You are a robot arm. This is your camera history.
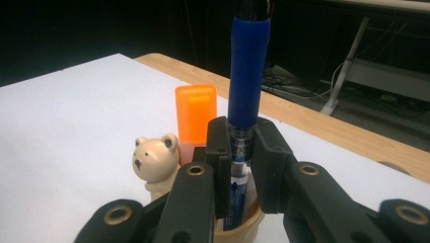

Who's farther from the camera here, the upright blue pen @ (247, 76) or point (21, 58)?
It would be point (21, 58).
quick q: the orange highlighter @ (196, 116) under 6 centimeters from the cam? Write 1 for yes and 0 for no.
0
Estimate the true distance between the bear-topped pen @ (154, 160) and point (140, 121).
Best guess: 20.6 centimeters.
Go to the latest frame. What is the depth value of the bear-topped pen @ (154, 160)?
11.9 centimeters.
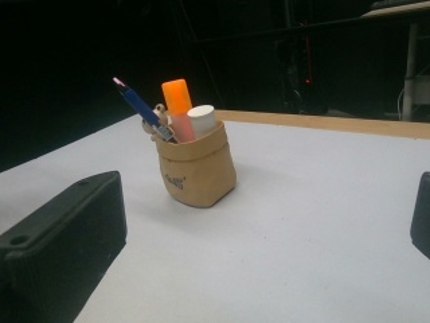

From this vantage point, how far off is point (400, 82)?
I'd say 156.3 centimeters.
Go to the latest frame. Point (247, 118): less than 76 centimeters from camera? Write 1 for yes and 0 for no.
1
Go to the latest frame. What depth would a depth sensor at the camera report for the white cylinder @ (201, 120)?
I'd say 28.1 centimeters.
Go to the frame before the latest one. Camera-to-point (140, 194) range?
Around 21.6 centimeters.
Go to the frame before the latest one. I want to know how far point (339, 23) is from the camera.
Roughly 134.6 centimeters from the viewpoint.
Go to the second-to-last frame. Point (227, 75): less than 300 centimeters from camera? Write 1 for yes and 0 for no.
1
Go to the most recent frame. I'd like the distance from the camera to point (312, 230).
24.4 centimeters.
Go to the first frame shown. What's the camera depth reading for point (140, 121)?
Estimated at 31.0 centimeters.
